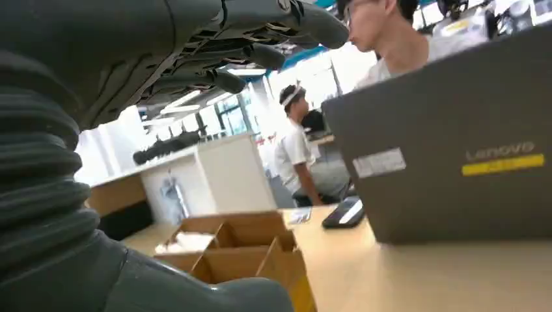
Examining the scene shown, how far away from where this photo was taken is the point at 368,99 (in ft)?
1.18

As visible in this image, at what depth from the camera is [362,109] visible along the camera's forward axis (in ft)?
1.21

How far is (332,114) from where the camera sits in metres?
0.39
